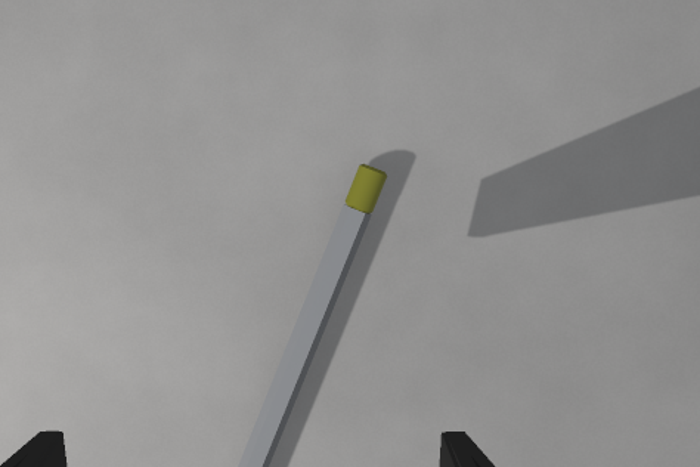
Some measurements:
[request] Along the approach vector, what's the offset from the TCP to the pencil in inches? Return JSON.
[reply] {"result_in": 2.5}
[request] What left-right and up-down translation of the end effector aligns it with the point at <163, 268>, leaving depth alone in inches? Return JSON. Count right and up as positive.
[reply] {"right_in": -1.5, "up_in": 0.4}
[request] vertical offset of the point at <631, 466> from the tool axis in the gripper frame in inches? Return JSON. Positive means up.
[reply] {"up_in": -1.9}
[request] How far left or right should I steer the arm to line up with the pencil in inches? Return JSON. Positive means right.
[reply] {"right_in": 0.4}
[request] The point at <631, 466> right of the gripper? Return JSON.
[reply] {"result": true}
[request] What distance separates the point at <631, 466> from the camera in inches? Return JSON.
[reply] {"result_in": 6.8}
